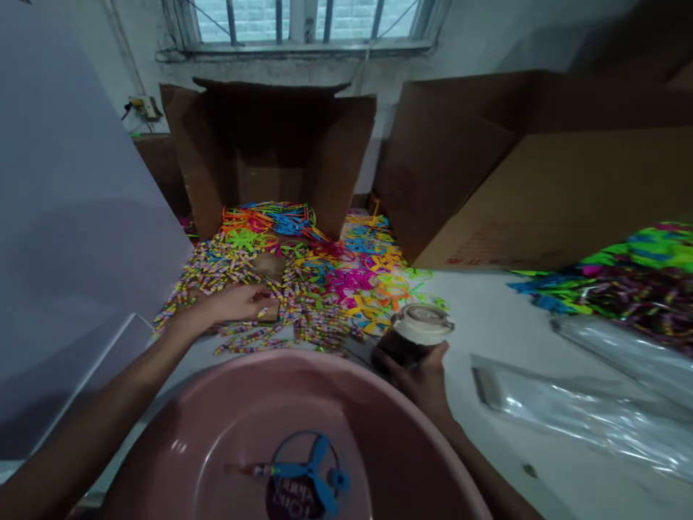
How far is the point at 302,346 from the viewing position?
454 mm

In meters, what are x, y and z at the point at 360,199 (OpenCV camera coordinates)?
(0.070, -0.438, 1.299)

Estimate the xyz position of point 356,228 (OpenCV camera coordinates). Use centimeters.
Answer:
(3.5, -17.8, 99.9)

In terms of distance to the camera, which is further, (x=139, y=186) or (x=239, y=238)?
(x=239, y=238)

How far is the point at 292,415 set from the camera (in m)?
0.33

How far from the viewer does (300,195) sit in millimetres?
1045

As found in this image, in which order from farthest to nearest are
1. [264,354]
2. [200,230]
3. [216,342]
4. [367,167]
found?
1. [367,167]
2. [200,230]
3. [216,342]
4. [264,354]

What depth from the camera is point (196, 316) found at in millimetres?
235

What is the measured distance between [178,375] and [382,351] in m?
0.36

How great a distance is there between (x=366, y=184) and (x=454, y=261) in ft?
2.21

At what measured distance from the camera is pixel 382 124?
99.4 cm

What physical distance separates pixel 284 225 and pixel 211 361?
1.955 ft

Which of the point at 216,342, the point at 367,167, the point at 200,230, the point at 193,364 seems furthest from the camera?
the point at 367,167

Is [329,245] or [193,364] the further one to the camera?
[329,245]

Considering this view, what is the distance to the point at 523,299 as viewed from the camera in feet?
2.47

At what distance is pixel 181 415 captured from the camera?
23.6cm

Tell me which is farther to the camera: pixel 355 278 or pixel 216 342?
pixel 355 278

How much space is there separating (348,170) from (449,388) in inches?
26.82

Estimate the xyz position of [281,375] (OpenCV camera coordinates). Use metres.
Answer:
(-0.091, 0.221, 0.316)

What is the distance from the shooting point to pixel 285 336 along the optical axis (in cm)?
46.6

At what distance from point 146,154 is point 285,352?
933 millimetres

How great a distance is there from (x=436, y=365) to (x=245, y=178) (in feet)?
3.51

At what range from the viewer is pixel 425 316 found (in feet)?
1.16
